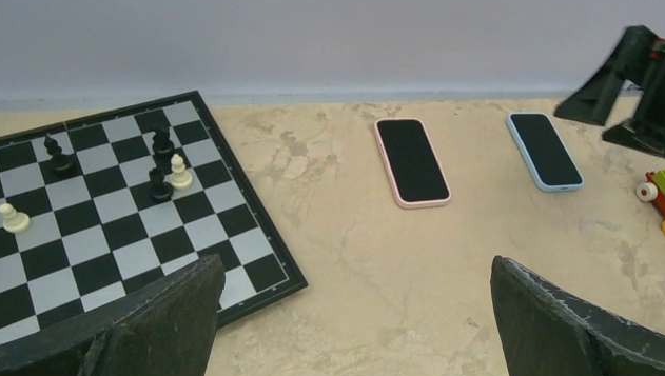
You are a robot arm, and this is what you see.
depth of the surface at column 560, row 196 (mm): 622
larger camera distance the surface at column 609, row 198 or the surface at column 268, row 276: surface at column 609, row 198
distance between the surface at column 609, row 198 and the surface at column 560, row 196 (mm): 85
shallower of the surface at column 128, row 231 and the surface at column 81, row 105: surface at column 128, row 231
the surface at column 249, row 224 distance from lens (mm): 513
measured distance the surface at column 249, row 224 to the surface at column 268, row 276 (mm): 67
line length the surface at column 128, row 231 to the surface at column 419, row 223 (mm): 329
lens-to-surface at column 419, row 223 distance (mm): 564
